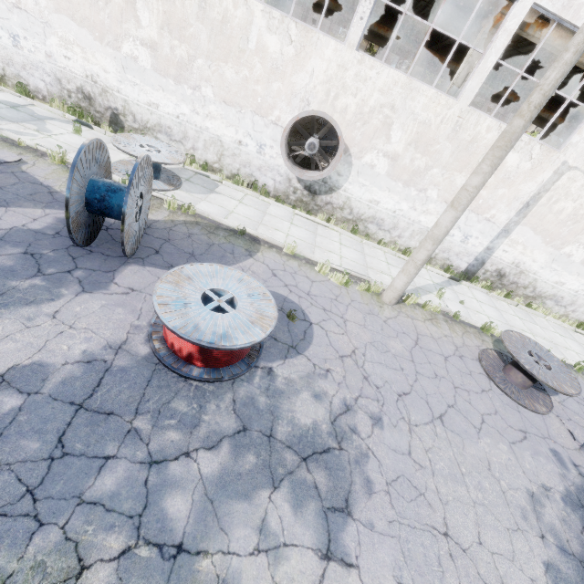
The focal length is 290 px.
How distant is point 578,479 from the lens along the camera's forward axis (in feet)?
20.1

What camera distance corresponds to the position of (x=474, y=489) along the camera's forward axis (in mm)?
5027

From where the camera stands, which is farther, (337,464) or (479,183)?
(479,183)

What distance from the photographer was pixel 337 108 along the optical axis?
32.9 feet

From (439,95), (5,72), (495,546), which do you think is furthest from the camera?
(5,72)

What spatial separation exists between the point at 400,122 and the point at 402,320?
6.88 metres

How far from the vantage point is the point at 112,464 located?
3.49 m

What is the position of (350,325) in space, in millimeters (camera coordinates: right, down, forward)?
(1479, 837, 7340)

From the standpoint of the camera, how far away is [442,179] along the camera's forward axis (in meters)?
10.9

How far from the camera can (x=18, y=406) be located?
358 cm

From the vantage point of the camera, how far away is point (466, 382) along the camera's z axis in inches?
286

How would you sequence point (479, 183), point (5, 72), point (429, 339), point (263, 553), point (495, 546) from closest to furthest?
point (263, 553) → point (495, 546) → point (479, 183) → point (429, 339) → point (5, 72)

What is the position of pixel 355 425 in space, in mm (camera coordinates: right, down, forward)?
(1116, 2352, 5137)

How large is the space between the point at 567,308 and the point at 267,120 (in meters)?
15.4

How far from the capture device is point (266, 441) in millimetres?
4363

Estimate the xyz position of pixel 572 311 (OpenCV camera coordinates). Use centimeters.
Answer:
(1286, 90, 1338)

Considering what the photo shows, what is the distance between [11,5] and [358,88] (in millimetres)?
11640

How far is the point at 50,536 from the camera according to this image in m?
2.88

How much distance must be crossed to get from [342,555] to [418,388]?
148 inches

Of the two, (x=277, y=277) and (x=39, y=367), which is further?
(x=277, y=277)

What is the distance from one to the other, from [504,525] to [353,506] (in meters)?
2.75

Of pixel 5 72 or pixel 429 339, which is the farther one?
pixel 5 72

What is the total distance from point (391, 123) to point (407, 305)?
6.31 metres
